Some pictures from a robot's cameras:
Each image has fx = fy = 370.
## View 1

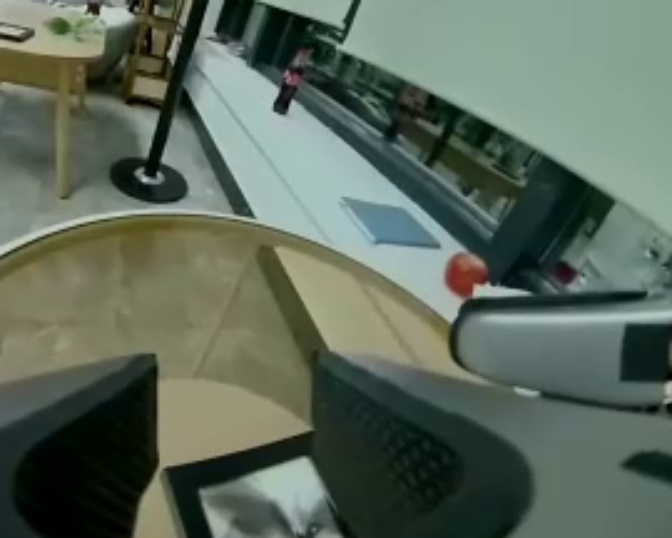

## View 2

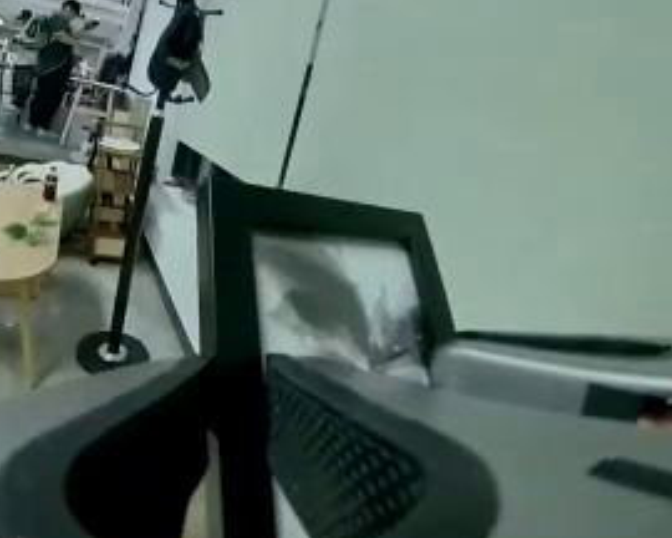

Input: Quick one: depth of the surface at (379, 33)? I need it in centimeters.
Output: approximately 98.6 centimetres
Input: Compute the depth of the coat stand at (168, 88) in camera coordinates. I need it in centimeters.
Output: approximately 100.8 centimetres
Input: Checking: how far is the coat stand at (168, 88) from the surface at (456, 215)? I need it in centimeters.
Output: approximately 92.5 centimetres
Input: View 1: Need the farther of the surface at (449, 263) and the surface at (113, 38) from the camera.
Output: the surface at (113, 38)
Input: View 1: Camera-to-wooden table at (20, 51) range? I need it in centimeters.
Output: approximately 56.8 centimetres
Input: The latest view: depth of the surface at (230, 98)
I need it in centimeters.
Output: approximately 180.3 centimetres
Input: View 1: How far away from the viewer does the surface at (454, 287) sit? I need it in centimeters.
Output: approximately 74.0 centimetres
